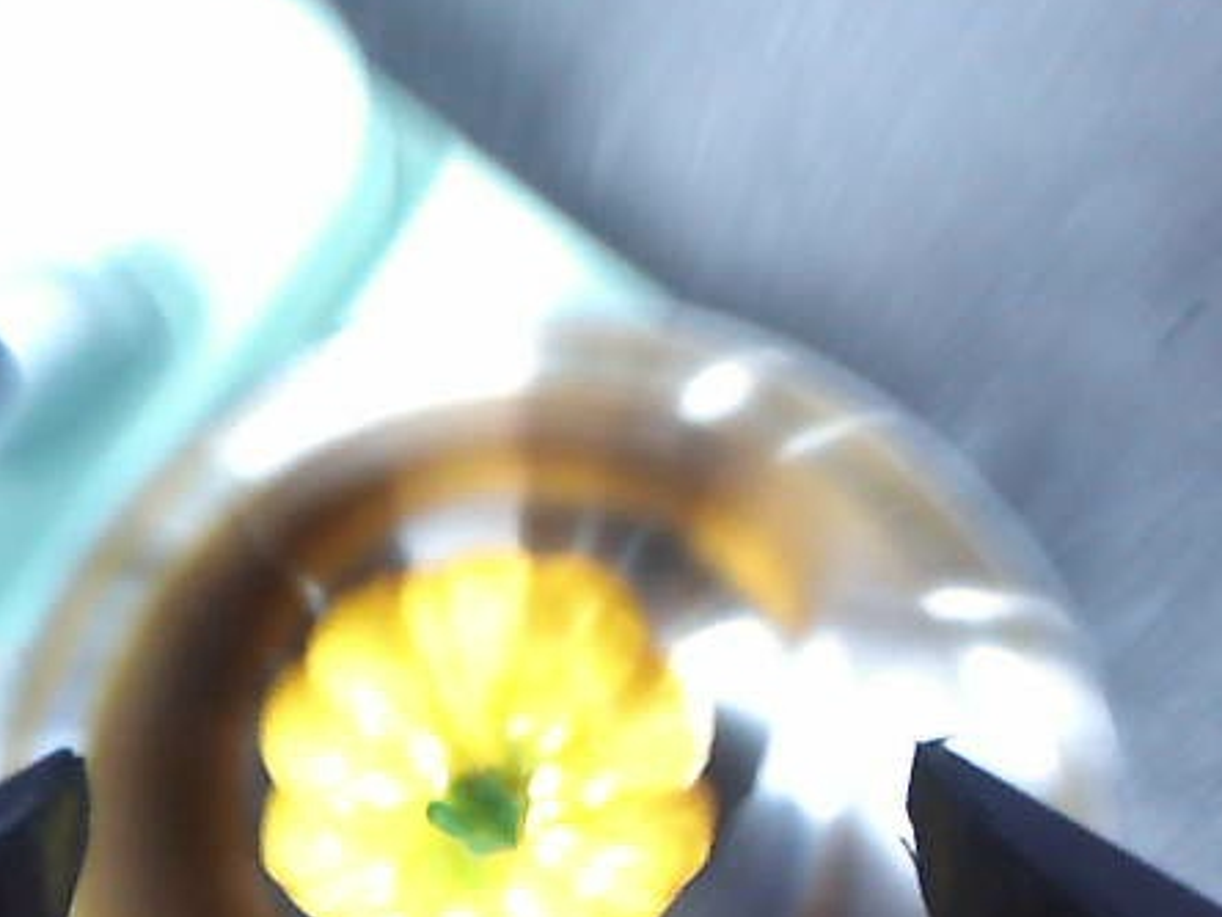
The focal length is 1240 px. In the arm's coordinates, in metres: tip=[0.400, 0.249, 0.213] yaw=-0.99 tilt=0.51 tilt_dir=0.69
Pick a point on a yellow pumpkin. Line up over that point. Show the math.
Yellow pumpkin: pixel (485, 819)
Spot straight below the gripper: (526, 735)
Offset right in the picture ≈ -0.007 m
Offset up in the picture ≈ -0.014 m
Picture right, in the arm's axes = (cos(yaw), sin(yaw)) = (cos(-0.99), sin(-0.99)) = (0.549, -0.836)
Picture up, in the arm's axes = (-sin(yaw), cos(yaw)) = (0.836, 0.549)
Move = offset right × picture right + offset up × picture up = -0.007 × (0.549, -0.836) + (-0.014) × (0.836, 0.549) = (-0.016, -0.002) m
Goal = tip + move = (0.400, 0.249) + (-0.016, -0.002) = (0.384, 0.247) m
Length of the move = √((-0.016)² + (-0.002)²) = 0.016 m
Already lined up (within 0.02 m)? 0.016 < 0.02, so yes
